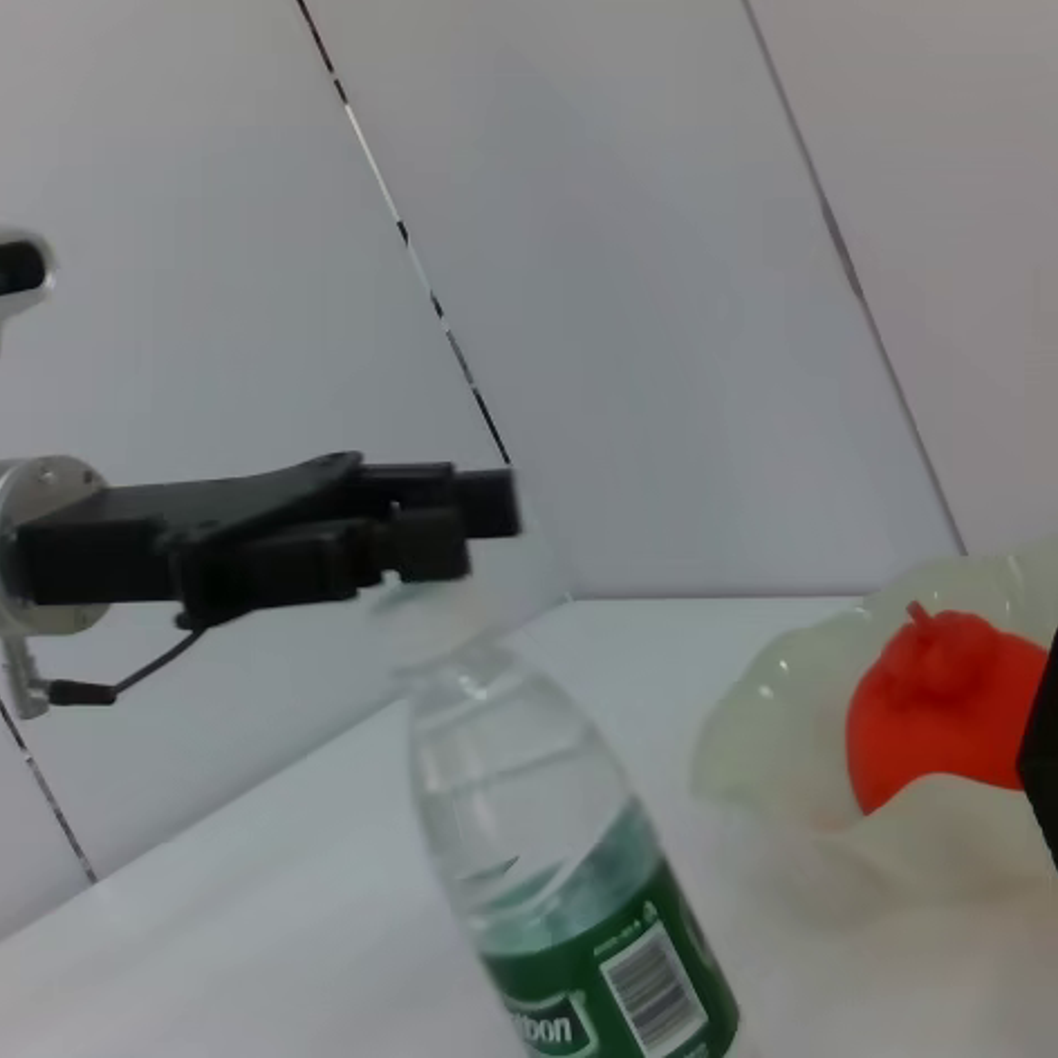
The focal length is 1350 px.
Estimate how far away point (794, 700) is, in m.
0.55
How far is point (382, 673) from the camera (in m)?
0.99
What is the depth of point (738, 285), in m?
0.74
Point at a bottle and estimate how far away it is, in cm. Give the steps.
Location: (570, 882)
Edges: (444, 888), (636, 798)
Apparent span = √((636 − 444)² + (888 − 798)²) = 212 px
Real span ≈ 5.8 cm
Depth = focal length × real span / apparent span = 1350 × 5.8 / 212 = 36.9 cm
